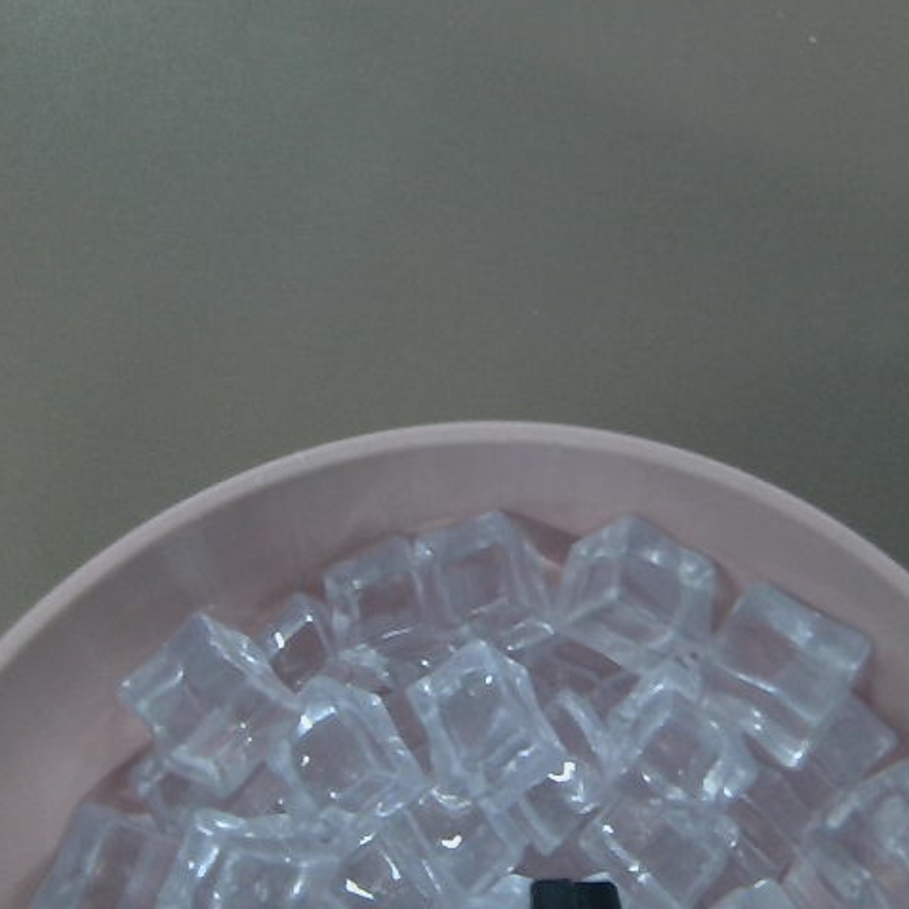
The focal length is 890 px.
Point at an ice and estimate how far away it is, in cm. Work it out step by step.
Location: (784, 666)
Opposite edges: (719, 631), (838, 710)
Apparent span = sqrt((838 - 719)^2 + (710 - 631)^2) = 143 px
Actual span ≈ 2.6 cm
Depth = focal length * actual span / apparent span = 890 * 2.6 / 143 = 16.2 cm
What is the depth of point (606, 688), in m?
0.179
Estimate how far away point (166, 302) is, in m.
0.247
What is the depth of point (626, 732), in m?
0.174
